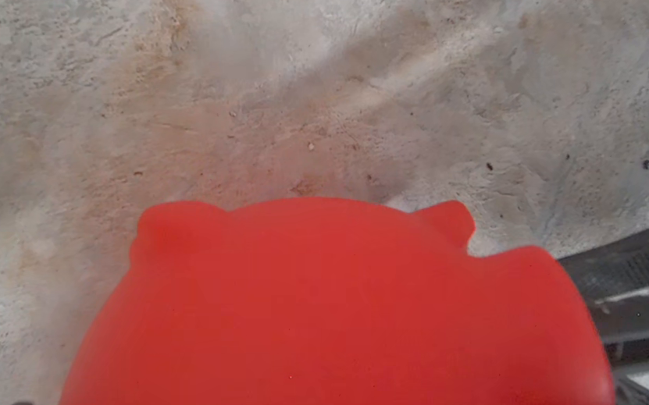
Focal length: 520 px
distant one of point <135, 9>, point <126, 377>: Point <135, 9>.
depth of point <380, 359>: 8.4 cm.
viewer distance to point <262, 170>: 15.4 cm.
